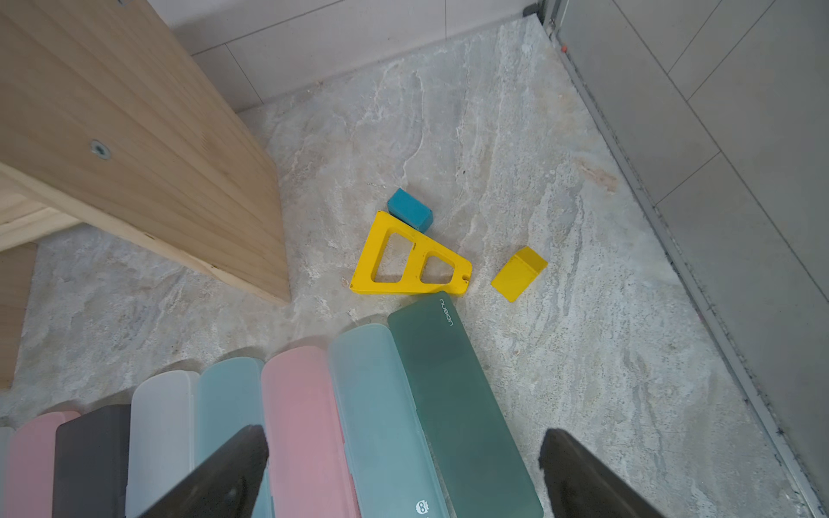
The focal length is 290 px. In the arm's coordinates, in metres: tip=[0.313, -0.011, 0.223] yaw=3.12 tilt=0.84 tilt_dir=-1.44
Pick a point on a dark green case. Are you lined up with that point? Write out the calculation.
Dark green case: pixel (452, 404)
Spot straight below the gripper: (438, 409)
Offset right in the image: about 0.014 m
Offset up in the image: about 0.004 m
Image right, in the arm's axes = (cos(yaw), sin(yaw)) = (cos(3.12), sin(3.12)) = (-1.000, 0.022)
Image up, in the arm's axes = (-sin(yaw), cos(yaw)) = (-0.022, -1.000)
Move = offset right * image right + offset up * image up = 0.014 * (-1.000, 0.022) + 0.004 * (-0.022, -1.000) = (-0.014, -0.004) m
New position = tip + move = (0.313, -0.011) + (-0.014, -0.004) = (0.299, -0.015) m
Length of the move = sqrt((-0.014)^2 + (-0.004)^2) = 0.015 m
Lined up (within 0.02 m)? 0.015 < 0.02, so yes
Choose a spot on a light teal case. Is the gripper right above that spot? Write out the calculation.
Light teal case: pixel (381, 404)
Spot straight below the gripper: (438, 409)
Offset right in the image: about -0.056 m
Offset up in the image: about 0.004 m
Image right, in the arm's axes = (cos(yaw), sin(yaw)) = (cos(3.12), sin(3.12)) = (-1.000, 0.022)
Image up, in the arm's axes = (-sin(yaw), cos(yaw)) = (-0.022, -1.000)
Move = offset right * image right + offset up * image up = -0.056 * (-1.000, 0.022) + 0.004 * (-0.022, -1.000) = (0.056, -0.005) m
New position = tip + move = (0.313, -0.011) + (0.056, -0.005) = (0.369, -0.016) m
Length of the move = sqrt(0.056^2 + (-0.005)^2) = 0.056 m
Lined up (within 0.02 m)? 0.056 >= 0.02, so no
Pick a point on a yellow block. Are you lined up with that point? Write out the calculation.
Yellow block: pixel (519, 272)
Spot straight below the gripper: (438, 409)
Offset right in the image: about 0.088 m
Offset up in the image: about 0.122 m
Image right, in the arm's axes = (cos(yaw), sin(yaw)) = (cos(3.12), sin(3.12)) = (-1.000, 0.022)
Image up, in the arm's axes = (-sin(yaw), cos(yaw)) = (-0.022, -1.000)
Move = offset right * image right + offset up * image up = 0.088 * (-1.000, 0.022) + 0.122 * (-0.022, -1.000) = (-0.091, -0.120) m
New position = tip + move = (0.313, -0.011) + (-0.091, -0.120) = (0.222, -0.131) m
Length of the move = sqrt((-0.091)^2 + (-0.120)^2) = 0.151 m
Lined up (within 0.02 m)? 0.151 >= 0.02, so no
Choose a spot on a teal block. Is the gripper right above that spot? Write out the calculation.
Teal block: pixel (409, 208)
Spot straight below the gripper: (438, 409)
Offset right in the image: about -0.025 m
Offset up in the image: about 0.198 m
Image right, in the arm's axes = (cos(yaw), sin(yaw)) = (cos(3.12), sin(3.12)) = (-1.000, 0.022)
Image up, in the arm's axes = (-sin(yaw), cos(yaw)) = (-0.022, -1.000)
Move = offset right * image right + offset up * image up = -0.025 * (-1.000, 0.022) + 0.198 * (-0.022, -1.000) = (0.021, -0.199) m
New position = tip + move = (0.313, -0.011) + (0.021, -0.199) = (0.334, -0.210) m
Length of the move = sqrt(0.021^2 + (-0.199)^2) = 0.200 m
Lined up (within 0.02 m)? 0.200 >= 0.02, so no
